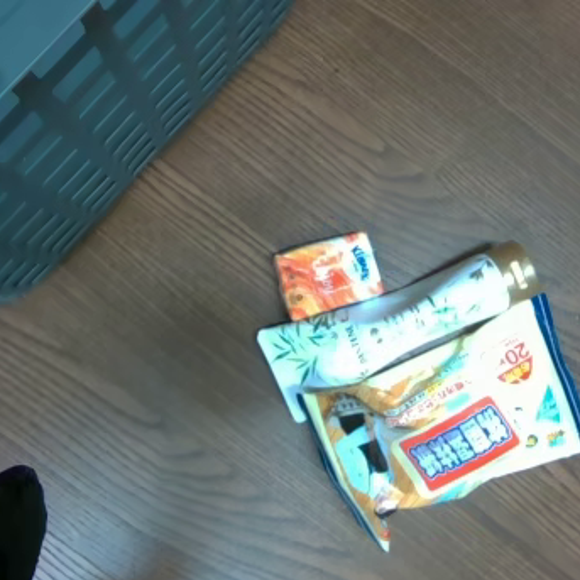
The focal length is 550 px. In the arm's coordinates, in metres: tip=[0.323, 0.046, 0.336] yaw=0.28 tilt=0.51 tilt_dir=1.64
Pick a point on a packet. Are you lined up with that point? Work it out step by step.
Packet: at (467, 415)
Spot straight below the gripper: (274, 365)
Error right in the picture ≈ 0.146 m
Error up in the picture ≈ -0.036 m
Picture right, in the arm's axes = (cos(yaw), sin(yaw)) = (cos(0.28), sin(0.28)) = (0.961, 0.276)
Picture up, in the arm's axes = (-sin(yaw), cos(yaw)) = (-0.276, 0.961)
Move = error right · picture right + error up · picture up = 0.146 · (0.961, 0.276) + (-0.036) · (-0.276, 0.961) = (0.150, 0.006) m
Target = tip + move = (0.323, 0.046) + (0.150, 0.006) = (0.473, 0.052) m
Length of the move = √(0.150² + 0.006²) = 0.150 m
Lined up (within 0.02 m)? 0.150 ≥ 0.02, so no
